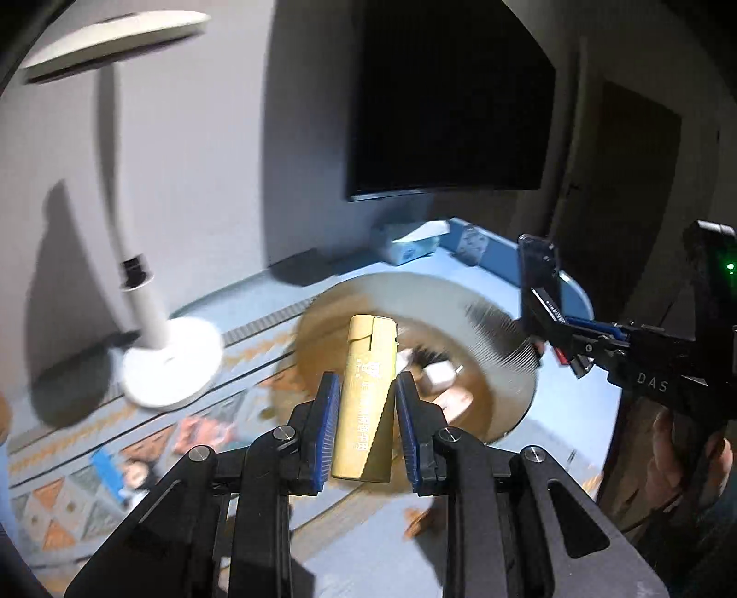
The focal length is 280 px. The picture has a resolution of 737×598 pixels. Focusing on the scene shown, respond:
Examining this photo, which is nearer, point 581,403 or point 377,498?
point 377,498

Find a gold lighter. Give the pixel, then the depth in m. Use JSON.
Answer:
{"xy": [366, 368], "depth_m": 0.124}

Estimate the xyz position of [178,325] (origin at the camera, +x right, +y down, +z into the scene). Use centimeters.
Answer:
(-26.9, 2.7, 34.5)

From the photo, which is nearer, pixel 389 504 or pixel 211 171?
pixel 389 504

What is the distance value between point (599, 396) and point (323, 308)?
44.1 cm

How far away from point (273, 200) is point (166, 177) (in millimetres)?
177

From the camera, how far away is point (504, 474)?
6.2 cm

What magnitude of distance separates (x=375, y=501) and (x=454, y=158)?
55.9 cm

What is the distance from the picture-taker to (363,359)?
126 mm

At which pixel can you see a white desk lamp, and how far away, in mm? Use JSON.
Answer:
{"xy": [171, 364], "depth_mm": 292}

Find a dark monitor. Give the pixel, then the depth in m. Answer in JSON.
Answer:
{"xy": [452, 101], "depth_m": 0.387}

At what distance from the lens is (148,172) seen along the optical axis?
250 mm

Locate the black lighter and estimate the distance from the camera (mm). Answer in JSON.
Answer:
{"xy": [537, 262], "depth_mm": 365}

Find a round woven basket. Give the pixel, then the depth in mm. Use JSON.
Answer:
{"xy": [498, 331], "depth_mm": 343}

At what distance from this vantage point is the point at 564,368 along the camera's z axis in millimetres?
364

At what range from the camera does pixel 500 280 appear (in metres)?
0.563

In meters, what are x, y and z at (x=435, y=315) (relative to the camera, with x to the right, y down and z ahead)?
(0.106, 0.013, 0.413)

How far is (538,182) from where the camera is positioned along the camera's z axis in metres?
0.856

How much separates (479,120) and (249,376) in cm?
62.6

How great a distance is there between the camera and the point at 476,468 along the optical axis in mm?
60

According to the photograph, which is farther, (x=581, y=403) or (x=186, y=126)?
(x=581, y=403)

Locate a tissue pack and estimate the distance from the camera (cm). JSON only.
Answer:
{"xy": [408, 244], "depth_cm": 55.1}

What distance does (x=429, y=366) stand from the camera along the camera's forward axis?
12.49 inches
